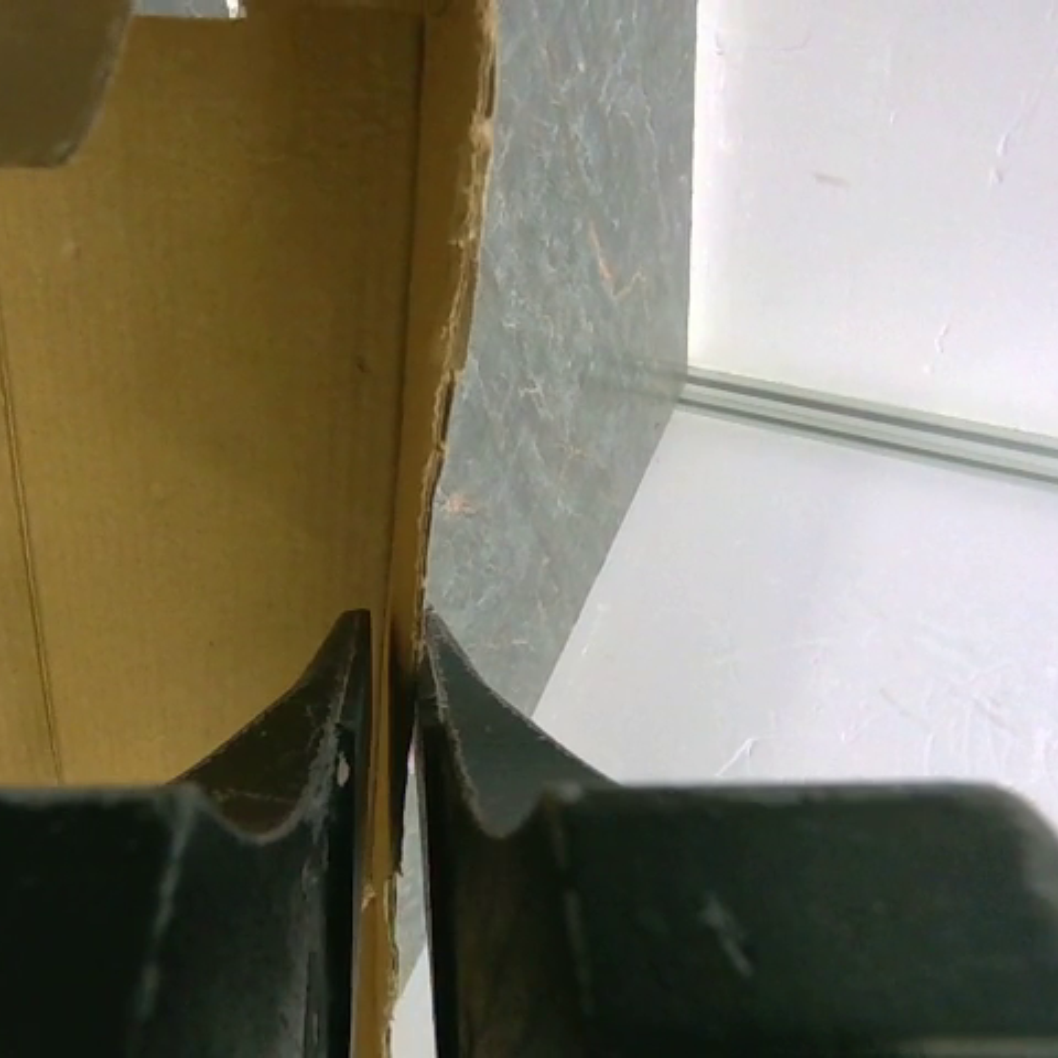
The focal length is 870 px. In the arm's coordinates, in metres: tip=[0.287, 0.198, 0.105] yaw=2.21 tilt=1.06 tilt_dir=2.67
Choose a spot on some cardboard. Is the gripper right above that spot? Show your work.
Cardboard: at (69, 439)
Going straight down, the gripper lands at: (143, 550)
Offset right in the image ≈ -0.002 m
Offset up in the image ≈ 0.023 m
Image right, in the arm's axes = (cos(yaw), sin(yaw)) = (cos(2.21), sin(2.21)) = (-0.597, 0.803)
Image up, in the arm's axes = (-sin(yaw), cos(yaw)) = (-0.803, -0.597)
Move = offset right · image right + offset up · image up = -0.002 · (-0.597, 0.803) + 0.023 · (-0.803, -0.597) = (-0.017, -0.015) m
New position = tip + move = (0.287, 0.198) + (-0.017, -0.015) = (0.270, 0.183) m
Length of the move = √((-0.017)² + (-0.015)²) = 0.023 m
Lined up (within 0.02 m)? 0.023 ≥ 0.02, so no
